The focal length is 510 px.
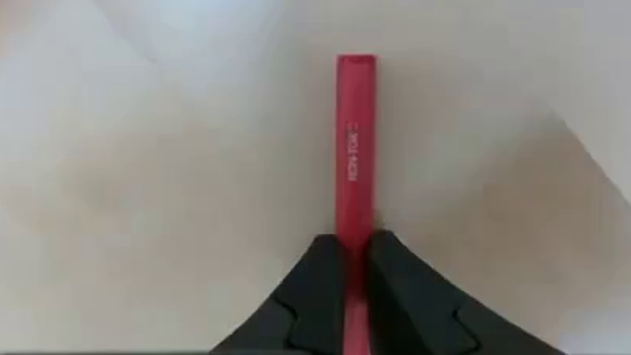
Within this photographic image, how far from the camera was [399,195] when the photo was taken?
0.100 meters

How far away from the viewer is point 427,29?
92 mm

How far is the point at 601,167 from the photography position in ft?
0.315

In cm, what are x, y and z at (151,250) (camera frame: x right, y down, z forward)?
(-3.4, 1.5, 10.5)

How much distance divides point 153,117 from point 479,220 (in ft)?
0.220

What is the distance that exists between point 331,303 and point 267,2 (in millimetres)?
55

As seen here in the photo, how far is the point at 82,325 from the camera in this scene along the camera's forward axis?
0.360 ft

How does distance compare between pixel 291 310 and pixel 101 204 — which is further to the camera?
pixel 101 204

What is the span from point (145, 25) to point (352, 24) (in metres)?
0.039

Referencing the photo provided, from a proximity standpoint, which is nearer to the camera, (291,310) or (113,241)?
(291,310)

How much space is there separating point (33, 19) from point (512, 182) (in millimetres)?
97

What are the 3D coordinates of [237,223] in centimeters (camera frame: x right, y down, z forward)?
(-1.6, 0.9, 10.3)

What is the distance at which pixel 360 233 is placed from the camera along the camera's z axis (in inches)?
3.94

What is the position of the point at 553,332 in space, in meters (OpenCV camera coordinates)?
(0.049, 0.032, 0.104)

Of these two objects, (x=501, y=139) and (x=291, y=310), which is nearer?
(x=291, y=310)

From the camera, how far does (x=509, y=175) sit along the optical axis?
0.098 metres

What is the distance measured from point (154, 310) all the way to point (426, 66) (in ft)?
0.245

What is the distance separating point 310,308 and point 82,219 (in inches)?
2.31

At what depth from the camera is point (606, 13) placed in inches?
3.55

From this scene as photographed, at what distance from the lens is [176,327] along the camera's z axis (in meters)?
0.109

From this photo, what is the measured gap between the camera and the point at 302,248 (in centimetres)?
10.3
